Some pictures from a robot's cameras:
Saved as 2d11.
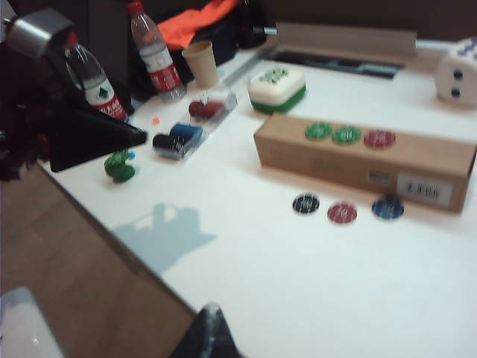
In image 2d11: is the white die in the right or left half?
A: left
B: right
B
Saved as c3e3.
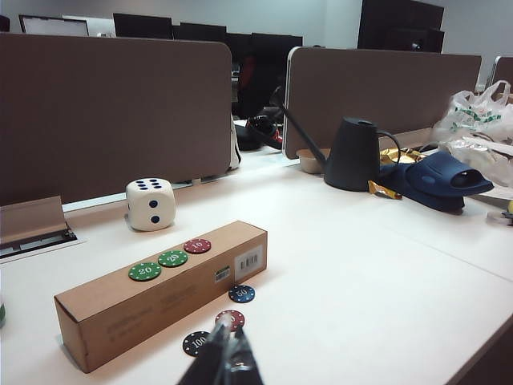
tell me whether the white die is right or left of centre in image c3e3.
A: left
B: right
A
